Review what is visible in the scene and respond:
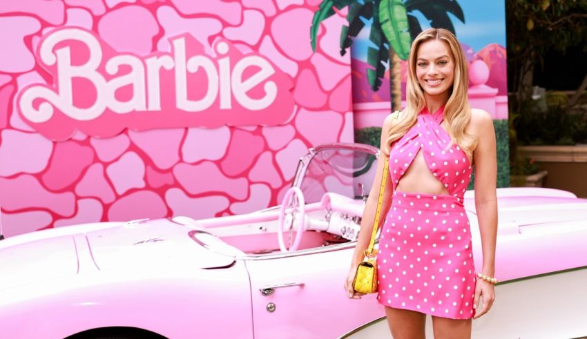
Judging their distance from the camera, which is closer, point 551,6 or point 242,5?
point 242,5

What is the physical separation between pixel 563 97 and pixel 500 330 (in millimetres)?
8878

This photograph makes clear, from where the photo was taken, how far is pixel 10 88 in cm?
498

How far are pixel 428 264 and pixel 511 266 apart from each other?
925mm

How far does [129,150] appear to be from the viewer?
533 centimetres

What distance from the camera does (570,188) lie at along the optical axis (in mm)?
8945

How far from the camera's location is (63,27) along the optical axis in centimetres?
507

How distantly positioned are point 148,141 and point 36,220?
1073 mm

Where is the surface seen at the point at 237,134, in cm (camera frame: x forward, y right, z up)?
(563, -49, 30)

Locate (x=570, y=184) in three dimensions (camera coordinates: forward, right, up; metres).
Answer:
(8.94, 3.79, -0.21)

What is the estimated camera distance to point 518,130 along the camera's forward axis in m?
9.96

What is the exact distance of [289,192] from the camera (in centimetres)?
358

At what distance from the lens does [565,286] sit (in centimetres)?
304

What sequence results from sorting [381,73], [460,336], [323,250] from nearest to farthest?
[460,336] → [323,250] → [381,73]

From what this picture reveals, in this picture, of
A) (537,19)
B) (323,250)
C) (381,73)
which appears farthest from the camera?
(537,19)

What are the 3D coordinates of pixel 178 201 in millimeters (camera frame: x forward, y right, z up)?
(5504, -969, -274)

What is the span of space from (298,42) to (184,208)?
1761 millimetres

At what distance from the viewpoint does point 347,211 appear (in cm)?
351

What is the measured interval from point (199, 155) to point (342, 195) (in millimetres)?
2129

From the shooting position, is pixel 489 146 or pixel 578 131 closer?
pixel 489 146

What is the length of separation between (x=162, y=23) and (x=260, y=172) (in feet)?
4.92

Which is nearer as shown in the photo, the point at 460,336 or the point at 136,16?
the point at 460,336

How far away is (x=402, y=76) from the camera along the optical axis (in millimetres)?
6184
